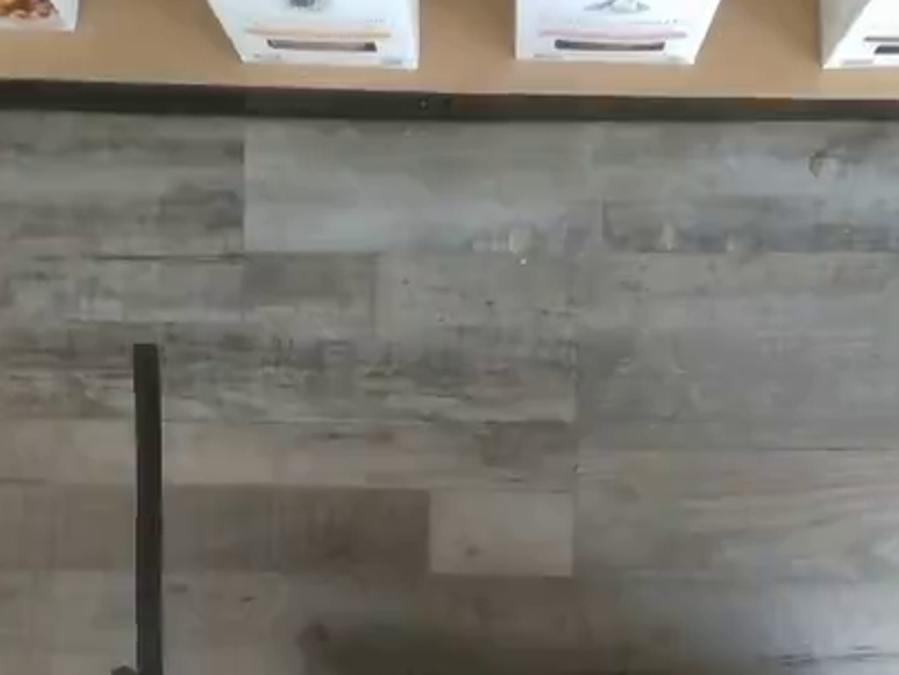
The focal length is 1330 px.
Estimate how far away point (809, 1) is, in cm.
90.3
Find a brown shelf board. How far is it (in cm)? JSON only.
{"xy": [149, 32], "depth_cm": 91.9}
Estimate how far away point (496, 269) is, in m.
0.98
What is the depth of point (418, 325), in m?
0.99
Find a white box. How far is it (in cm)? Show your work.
Pixel: (331, 16)
Endpoints: (218, 17), (416, 17)
Span in pixels = 416 − 218 = 198 px
Real span ≈ 12.3 cm
Depth = focal length × real span ÷ span in pixels = 1330 × 12.3 ÷ 198 = 82.6 cm
